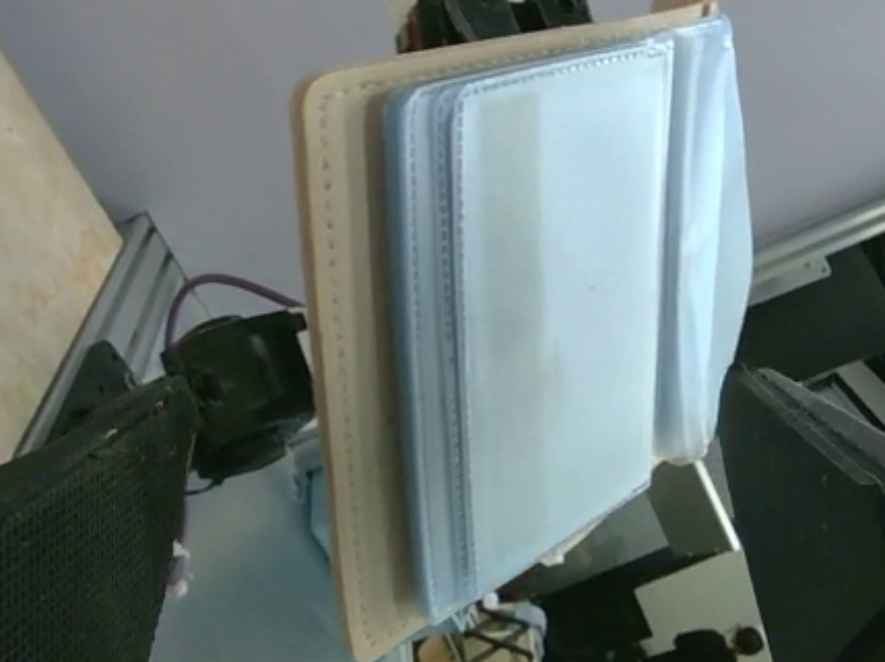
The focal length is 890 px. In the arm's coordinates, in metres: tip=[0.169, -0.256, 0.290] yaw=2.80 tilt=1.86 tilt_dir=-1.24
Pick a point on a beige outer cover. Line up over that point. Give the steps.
Beige outer cover: pixel (337, 104)
Going straight down, the gripper lands at: (470, 386)
Error right in the picture ≈ -0.050 m
Error up in the picture ≈ -0.016 m (measured parallel to the ground, though from here the point appears above the landing spot)
Picture right, in the arm's axes = (cos(yaw), sin(yaw)) = (cos(2.80), sin(2.80)) = (-0.942, 0.335)
Picture up, in the arm's axes = (-sin(yaw), cos(yaw)) = (-0.335, -0.942)
Move = error right * picture right + error up * picture up = -0.050 * (-0.942, 0.335) + (-0.016) * (-0.335, -0.942) = (0.052, -0.002) m
Goal = tip + move = (0.169, -0.256) + (0.052, -0.002) = (0.221, -0.258) m
Distance to move = sqrt(0.052^2 + (-0.002)^2) = 0.052 m
Lined up to begin with (within 0.02 m)? 0.052 >= 0.02, so no
